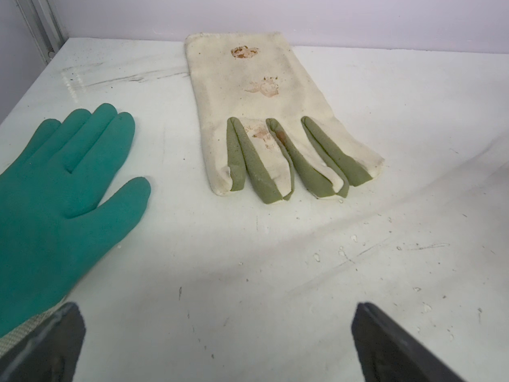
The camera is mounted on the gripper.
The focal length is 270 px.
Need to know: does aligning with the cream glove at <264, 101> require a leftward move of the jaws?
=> No
